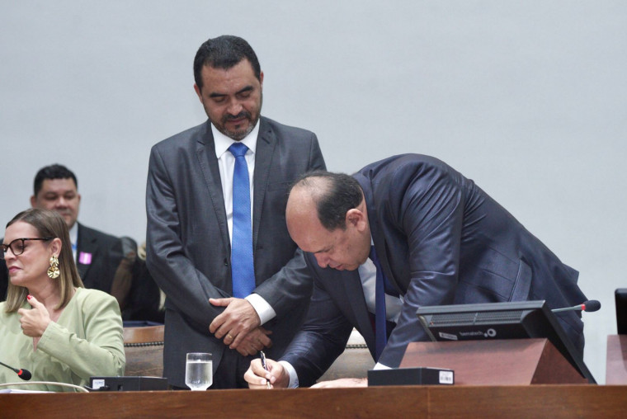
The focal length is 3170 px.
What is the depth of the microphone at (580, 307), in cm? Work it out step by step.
Opposite edges: (552, 309), (600, 308)
True span across the line of sight: about 11.3 cm
Span in pixels = sqrt((600 - 552)^2 + (309 - 308)^2) = 48 px
Distance = focal length * true span / span in pixels = 3170 * 11.3 / 48 = 746.3 cm
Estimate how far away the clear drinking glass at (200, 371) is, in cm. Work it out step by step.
Opposite edges: (198, 352), (198, 390)
True span across the line of sight: about 9.1 cm
Span in pixels = 390 - 352 = 38 px
Distance = focal length * true span / span in pixels = 3170 * 9.1 / 38 = 759.1 cm
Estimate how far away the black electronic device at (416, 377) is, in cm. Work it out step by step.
Opposite edges: (367, 377), (454, 375)
True span across the line of sight: about 19.3 cm
Span in pixels = sqrt((454 - 367)^2 + (377 - 375)^2) = 87 px
Distance = focal length * true span / span in pixels = 3170 * 19.3 / 87 = 703.2 cm
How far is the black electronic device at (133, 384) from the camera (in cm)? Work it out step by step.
Opposite edges: (89, 383), (168, 383)
True span across the line of sight: about 18.0 cm
Span in pixels = 168 - 89 = 79 px
Distance = focal length * true span / span in pixels = 3170 * 18.0 / 79 = 722.3 cm
